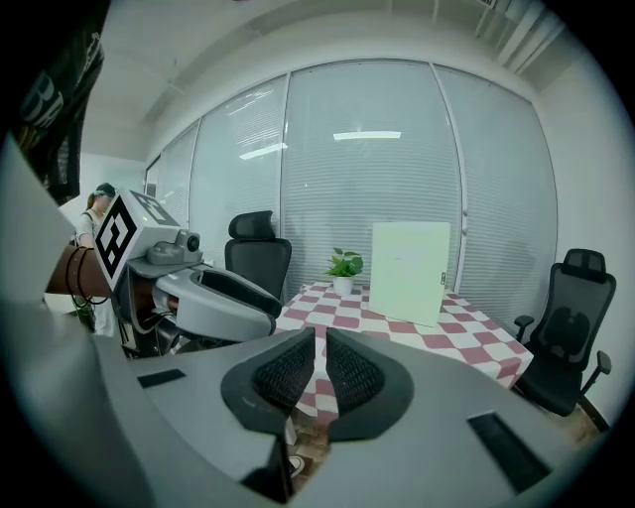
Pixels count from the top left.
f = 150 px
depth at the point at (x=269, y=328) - 10.2 centimetres
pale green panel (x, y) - (x=410, y=272)
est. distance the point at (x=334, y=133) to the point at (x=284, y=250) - 78.5 centimetres
